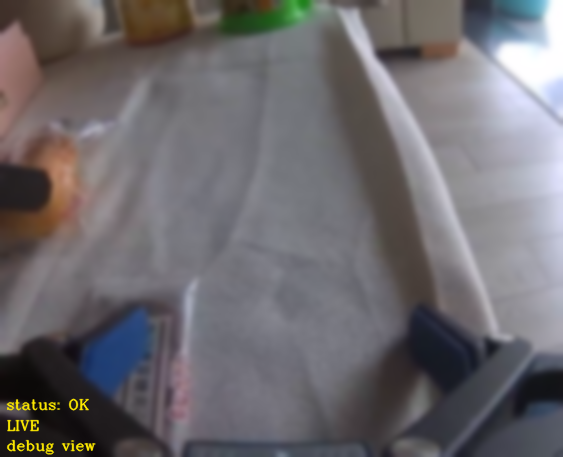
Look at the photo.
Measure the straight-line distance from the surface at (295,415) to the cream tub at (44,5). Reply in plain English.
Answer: 18.3 inches
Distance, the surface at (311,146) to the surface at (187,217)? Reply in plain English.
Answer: Just about 3.2 inches.
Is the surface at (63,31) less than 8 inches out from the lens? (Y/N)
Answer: N.
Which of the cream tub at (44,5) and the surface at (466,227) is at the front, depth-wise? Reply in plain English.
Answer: That would be the cream tub at (44,5).
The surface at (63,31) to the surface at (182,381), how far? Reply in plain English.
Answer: It's about 16.8 inches.
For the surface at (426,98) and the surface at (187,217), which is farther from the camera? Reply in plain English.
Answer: The surface at (426,98), it's more distant.
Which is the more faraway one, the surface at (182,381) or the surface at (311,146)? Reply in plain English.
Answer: The more distant is the surface at (311,146).
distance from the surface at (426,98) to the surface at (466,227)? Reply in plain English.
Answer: That's roughly 23.2 inches.
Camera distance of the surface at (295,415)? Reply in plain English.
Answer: About 5.5 inches.
